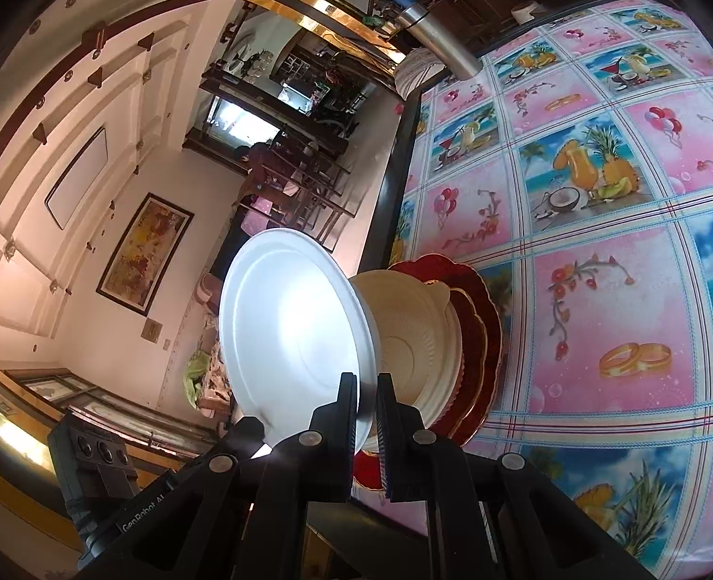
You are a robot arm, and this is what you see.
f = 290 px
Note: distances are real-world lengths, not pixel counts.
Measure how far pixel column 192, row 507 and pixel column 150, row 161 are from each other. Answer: 570.4 cm.
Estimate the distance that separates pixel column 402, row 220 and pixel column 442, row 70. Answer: 49.8 cm.
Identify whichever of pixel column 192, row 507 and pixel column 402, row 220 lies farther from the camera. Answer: Pixel column 402, row 220.
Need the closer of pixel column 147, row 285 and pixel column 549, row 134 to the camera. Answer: Pixel column 549, row 134.
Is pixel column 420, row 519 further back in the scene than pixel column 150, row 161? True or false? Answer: False.
